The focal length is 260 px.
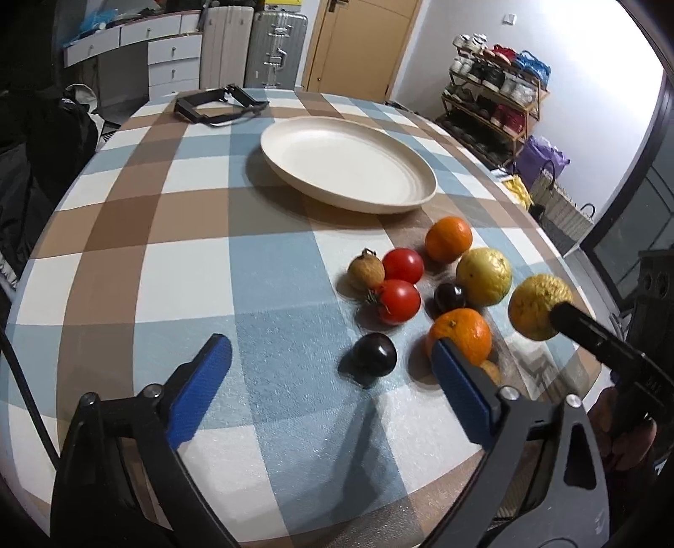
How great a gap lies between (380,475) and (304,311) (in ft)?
0.356

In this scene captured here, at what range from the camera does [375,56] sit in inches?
72.69

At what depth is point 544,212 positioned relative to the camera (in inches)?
31.34

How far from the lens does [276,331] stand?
145 millimetres

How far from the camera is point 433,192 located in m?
0.241

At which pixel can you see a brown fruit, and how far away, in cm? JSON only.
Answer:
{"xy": [365, 270], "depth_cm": 16.1}

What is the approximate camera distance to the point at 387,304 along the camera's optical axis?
147mm

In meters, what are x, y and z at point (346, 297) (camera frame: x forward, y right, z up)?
(0.171, 0.011, -0.022)

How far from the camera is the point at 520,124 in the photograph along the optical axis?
1.064m

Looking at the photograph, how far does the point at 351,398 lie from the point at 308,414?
1.02 inches

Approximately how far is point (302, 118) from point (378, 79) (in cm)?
248.3

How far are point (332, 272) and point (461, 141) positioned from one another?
5.715 ft

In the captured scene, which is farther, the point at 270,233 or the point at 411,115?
the point at 411,115

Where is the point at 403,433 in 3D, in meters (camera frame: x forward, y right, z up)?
(0.119, 0.041, -0.095)

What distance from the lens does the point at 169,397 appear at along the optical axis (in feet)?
0.197

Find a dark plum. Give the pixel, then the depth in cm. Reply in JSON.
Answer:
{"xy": [375, 353], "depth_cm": 12.7}

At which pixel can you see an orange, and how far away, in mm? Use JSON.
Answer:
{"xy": [449, 238], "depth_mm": 188}

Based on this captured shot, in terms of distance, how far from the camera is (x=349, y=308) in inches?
6.55

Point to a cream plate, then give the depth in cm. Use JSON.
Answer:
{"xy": [346, 162], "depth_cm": 28.6}

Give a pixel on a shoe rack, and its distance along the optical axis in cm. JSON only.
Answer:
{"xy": [493, 93], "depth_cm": 110.1}

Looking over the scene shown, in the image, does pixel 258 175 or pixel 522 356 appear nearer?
pixel 522 356

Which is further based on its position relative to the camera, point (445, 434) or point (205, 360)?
point (445, 434)
